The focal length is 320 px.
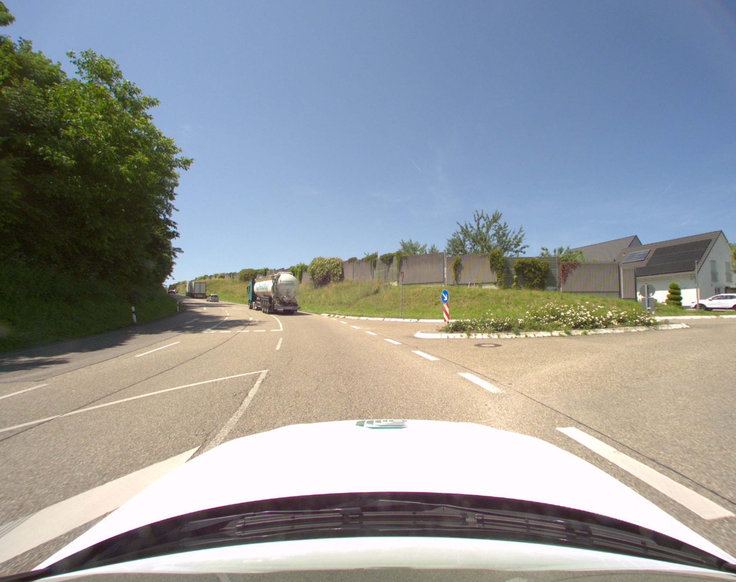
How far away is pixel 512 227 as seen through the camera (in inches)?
1255

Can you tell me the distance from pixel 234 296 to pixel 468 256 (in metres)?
58.7

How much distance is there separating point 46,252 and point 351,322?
15360 mm

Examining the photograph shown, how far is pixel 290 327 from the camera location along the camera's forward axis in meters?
17.1

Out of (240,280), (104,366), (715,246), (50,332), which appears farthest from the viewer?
(240,280)

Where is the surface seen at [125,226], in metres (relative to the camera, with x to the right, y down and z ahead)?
(-15.14, -3.94, 20.40)

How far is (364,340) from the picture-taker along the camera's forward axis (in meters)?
11.6

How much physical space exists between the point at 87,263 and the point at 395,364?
21564mm

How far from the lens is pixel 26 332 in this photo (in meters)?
12.1

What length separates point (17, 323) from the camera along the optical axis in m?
12.2

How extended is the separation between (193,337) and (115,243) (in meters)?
11.7

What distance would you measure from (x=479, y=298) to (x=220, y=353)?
2134 cm

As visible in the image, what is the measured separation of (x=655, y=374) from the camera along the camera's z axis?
18.4 feet

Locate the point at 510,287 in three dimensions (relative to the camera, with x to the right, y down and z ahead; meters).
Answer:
(11.82, -0.30, 25.86)

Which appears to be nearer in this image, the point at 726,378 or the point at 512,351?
the point at 726,378

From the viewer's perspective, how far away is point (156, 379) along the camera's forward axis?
21.1ft

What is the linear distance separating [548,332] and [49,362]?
15463mm

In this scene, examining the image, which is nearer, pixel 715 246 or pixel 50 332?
pixel 50 332

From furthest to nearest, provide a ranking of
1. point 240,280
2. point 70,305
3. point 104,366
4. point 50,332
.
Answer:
1. point 240,280
2. point 70,305
3. point 50,332
4. point 104,366

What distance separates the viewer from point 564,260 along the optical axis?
26.9 metres

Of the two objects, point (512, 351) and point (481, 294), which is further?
point (481, 294)

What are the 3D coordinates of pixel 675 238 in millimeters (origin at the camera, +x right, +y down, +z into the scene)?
(37757, -6293, 37751)

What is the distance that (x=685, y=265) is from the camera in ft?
110
